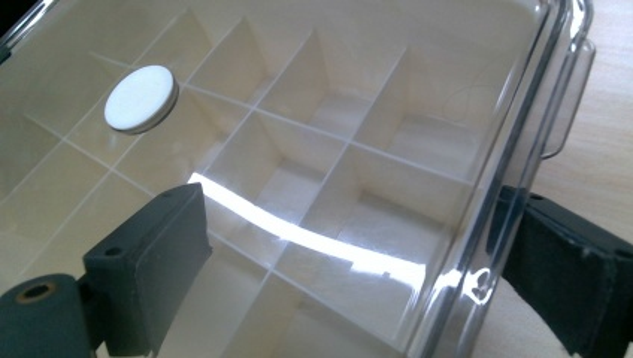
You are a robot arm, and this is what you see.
Order point (x=403, y=137) and point (x=396, y=27) by distance to the camera: which is closest?
a. point (x=403, y=137)
b. point (x=396, y=27)
Answer: b.
Give the depth of point (x=590, y=96) relative to the camera.
a. 18 cm
b. 34 cm
Answer: a.
Judge whether point (x=191, y=126) lies more than 10 cm away from the camera.
a. No
b. Yes
Answer: b.
Report the depth value at point (x=415, y=190).
a. 15 cm
b. 7 cm
Answer: a.
What distance separates point (x=399, y=58) from the camera?
a. 16 cm
b. 8 cm
Answer: a.
